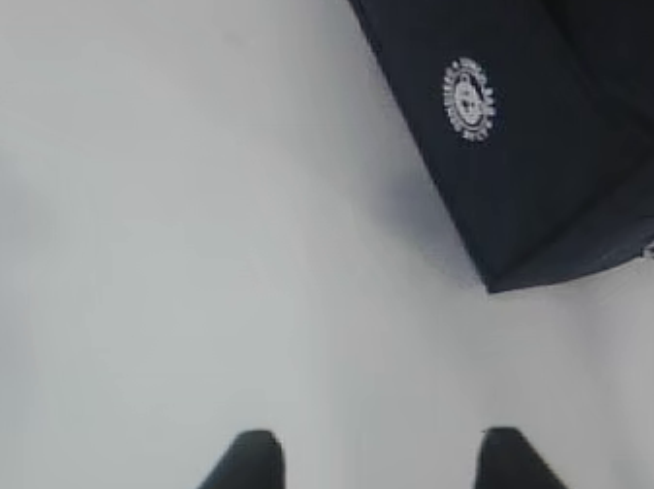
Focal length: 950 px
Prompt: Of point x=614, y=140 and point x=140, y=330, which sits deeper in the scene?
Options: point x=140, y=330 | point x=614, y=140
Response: point x=140, y=330

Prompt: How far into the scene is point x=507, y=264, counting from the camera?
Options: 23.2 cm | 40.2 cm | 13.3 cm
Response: 40.2 cm

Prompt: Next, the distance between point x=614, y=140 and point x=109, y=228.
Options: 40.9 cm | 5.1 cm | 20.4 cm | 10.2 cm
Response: 20.4 cm

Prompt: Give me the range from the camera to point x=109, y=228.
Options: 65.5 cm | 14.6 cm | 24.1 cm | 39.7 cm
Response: 39.7 cm

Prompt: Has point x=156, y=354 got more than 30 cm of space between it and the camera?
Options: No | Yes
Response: Yes

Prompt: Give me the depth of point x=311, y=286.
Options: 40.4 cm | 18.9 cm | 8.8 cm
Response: 40.4 cm

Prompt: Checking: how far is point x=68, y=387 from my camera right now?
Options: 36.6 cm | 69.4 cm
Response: 36.6 cm

